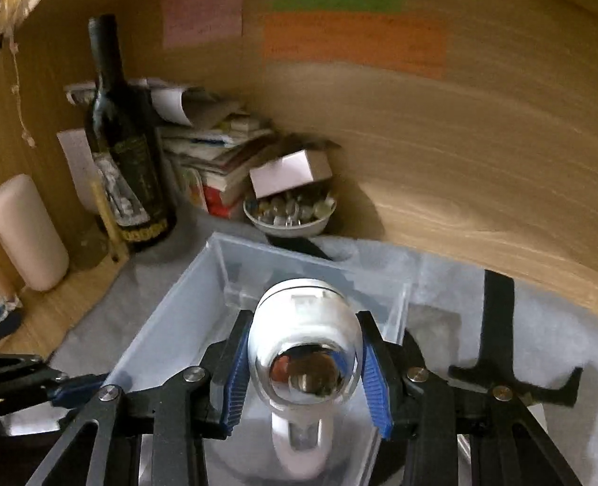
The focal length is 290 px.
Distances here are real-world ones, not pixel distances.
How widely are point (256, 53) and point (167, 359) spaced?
0.34 meters

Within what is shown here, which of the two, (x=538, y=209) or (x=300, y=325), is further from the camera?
(x=538, y=209)

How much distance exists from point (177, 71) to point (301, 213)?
0.968 ft

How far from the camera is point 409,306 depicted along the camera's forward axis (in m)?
0.27

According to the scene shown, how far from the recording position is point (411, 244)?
0.36 meters

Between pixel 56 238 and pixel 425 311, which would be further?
pixel 56 238

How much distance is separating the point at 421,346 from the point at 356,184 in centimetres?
20.7

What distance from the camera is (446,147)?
0.902 ft

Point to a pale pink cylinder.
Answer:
(28, 233)

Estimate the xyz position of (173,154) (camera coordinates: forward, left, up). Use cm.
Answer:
(27.8, 13.4, 9.4)

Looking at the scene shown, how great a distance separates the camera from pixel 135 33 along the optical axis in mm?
330

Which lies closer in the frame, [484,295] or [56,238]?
[484,295]

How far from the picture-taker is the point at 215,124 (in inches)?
12.29

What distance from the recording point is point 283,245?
0.31m

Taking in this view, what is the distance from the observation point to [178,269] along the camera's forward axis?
30.3 cm

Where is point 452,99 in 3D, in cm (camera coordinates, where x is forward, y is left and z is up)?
(24.1, -15.6, 14.8)

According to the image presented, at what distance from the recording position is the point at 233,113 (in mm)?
339
